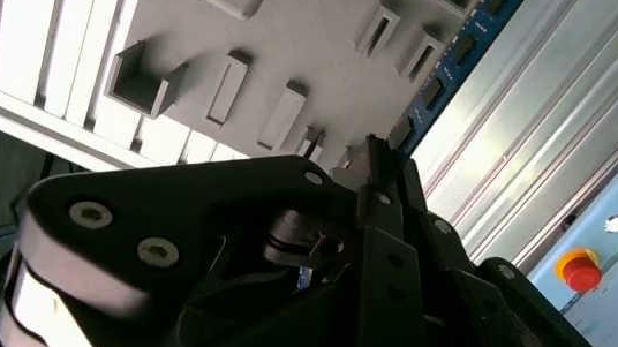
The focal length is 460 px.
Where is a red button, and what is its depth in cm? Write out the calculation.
Pixel: (582, 276)
Endpoints: (574, 258), (590, 289)
Apparent size = sqrt((590 - 574)^2 + (289 - 258)^2) = 35 px
Actual size: about 2.9 cm
Depth = focal length * actual size / apparent size = 460 * 2.9 / 35 = 38.1 cm
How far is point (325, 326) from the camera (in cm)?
8.1
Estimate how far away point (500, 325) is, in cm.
9.3
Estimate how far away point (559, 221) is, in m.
0.415
